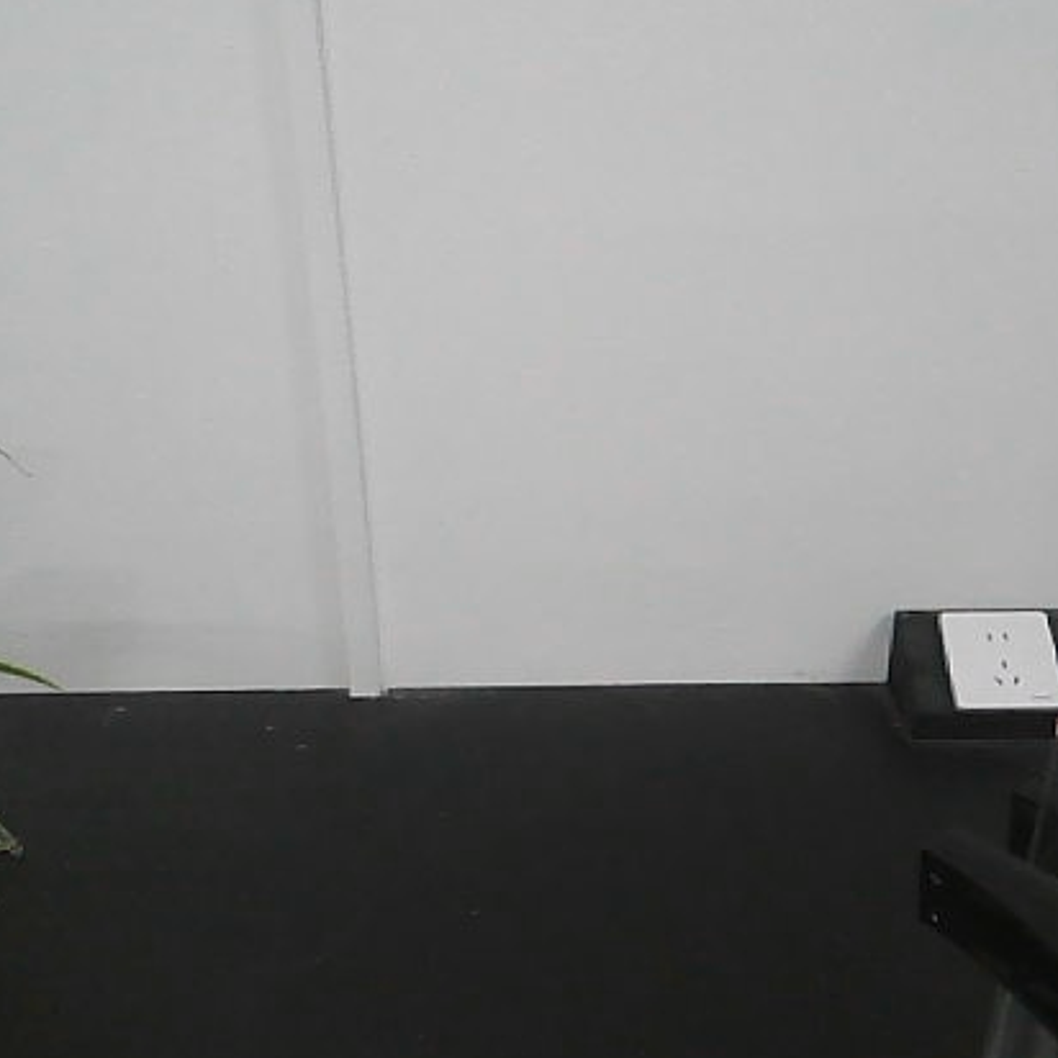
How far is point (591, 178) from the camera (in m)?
0.885
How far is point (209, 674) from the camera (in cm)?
104.7
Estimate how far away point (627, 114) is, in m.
0.869
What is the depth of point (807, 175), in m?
0.890
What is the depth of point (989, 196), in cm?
90.0
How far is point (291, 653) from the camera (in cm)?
103.9
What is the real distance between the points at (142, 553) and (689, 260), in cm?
48.5
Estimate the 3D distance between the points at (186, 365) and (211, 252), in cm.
8.8
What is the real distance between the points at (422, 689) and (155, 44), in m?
0.511
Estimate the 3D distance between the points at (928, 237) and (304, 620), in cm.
56.3
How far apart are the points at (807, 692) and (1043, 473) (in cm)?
25.4
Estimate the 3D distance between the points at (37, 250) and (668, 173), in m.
0.454
